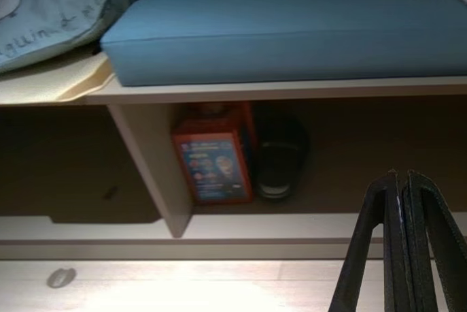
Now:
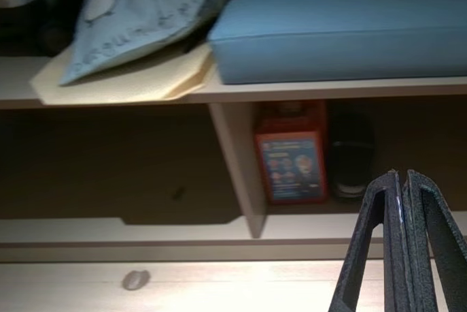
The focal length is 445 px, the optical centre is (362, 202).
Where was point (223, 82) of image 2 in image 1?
[122, 84]
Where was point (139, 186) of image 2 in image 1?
[73, 186]
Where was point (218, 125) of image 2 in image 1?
[120, 126]
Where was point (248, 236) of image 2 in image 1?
[170, 235]
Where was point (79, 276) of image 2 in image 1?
[6, 274]
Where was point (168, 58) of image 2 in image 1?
[77, 59]
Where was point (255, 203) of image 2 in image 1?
[176, 203]
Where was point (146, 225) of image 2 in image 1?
[73, 224]
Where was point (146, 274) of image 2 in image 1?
[72, 272]
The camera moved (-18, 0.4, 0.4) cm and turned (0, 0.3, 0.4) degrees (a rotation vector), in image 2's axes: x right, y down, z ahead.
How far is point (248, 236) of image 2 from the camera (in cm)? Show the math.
Match in image 1: (170, 235)
Lens distortion: small
Corrected for the turn = (170, 235) rotated by (0, -0.3, -0.4) degrees = (167, 236)
Shift in x = 167 - 248 = -81 px
Pixels from centre = 167 - 362 = -195 px
Depth = (focal length · move right - pixels from centre · move ahead) / shift = (445 · (-18) - (-195) · 0.4) / (-81) = (-8010 - (-78)) / (-81) = -7932 / (-81) = 97.9 cm
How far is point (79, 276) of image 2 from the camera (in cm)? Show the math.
Match in image 1: (6, 274)
Lens distortion: too large to triangulate
Depth ≈ 100.4 cm
